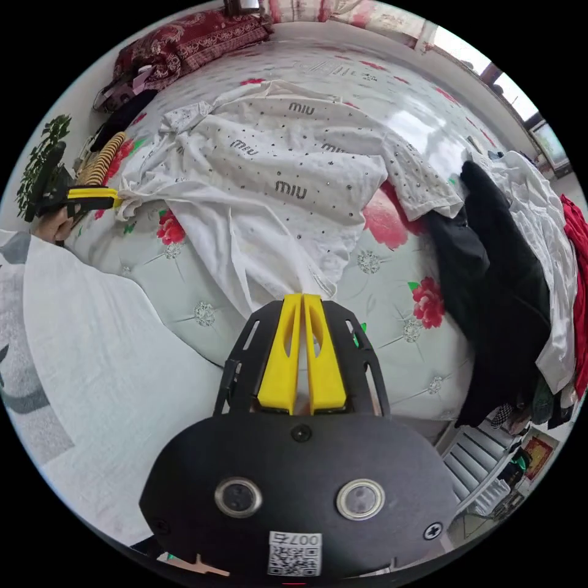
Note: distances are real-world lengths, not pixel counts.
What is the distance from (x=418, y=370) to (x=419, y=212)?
0.734 ft

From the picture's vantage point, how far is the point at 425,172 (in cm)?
16.7

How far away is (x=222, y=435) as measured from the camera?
0.042 metres

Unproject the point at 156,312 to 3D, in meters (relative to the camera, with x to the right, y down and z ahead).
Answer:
(-0.198, 0.017, 0.199)

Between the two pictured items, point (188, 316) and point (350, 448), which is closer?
point (350, 448)

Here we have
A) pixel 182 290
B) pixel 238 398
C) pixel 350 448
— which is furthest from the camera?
pixel 182 290

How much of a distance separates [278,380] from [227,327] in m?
0.154

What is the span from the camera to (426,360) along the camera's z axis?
0.659 feet

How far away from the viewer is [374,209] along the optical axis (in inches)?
8.16

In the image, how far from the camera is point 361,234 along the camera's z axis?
0.206 meters

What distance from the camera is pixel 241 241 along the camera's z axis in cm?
17.9

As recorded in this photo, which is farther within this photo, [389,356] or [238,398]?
[389,356]

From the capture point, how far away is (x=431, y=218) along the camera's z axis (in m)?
0.184

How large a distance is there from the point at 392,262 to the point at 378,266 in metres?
0.023

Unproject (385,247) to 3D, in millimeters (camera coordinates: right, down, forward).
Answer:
(122, -72, 206)

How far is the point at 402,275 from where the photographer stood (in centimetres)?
20.5

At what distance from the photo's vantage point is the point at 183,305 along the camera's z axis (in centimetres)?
19.9

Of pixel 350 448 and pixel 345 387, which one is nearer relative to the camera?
pixel 350 448

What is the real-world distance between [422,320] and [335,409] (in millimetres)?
221

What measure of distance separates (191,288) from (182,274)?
0.080 ft

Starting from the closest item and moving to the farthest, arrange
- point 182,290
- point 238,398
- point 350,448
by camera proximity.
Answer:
point 350,448 → point 238,398 → point 182,290

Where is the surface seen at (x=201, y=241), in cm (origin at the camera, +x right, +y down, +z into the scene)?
(-11.5, -7.4, 18.7)

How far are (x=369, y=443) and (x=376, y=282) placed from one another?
0.645 ft
